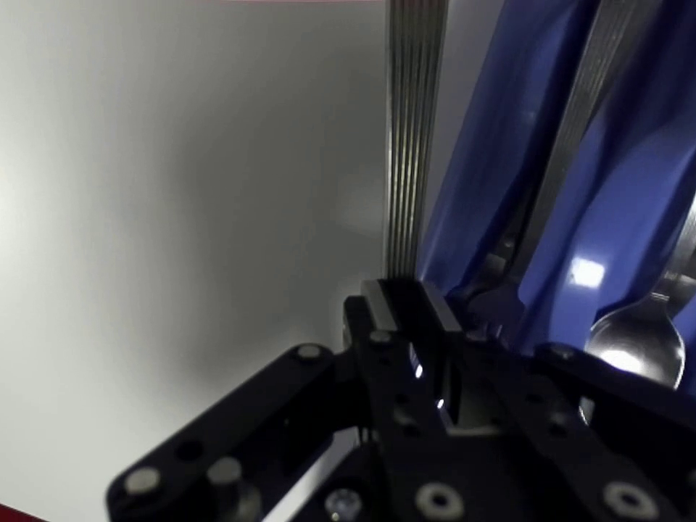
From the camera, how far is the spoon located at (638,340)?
23.7 cm.
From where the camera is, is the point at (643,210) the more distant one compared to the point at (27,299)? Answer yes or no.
No.
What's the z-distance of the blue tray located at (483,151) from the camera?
21.4 cm.
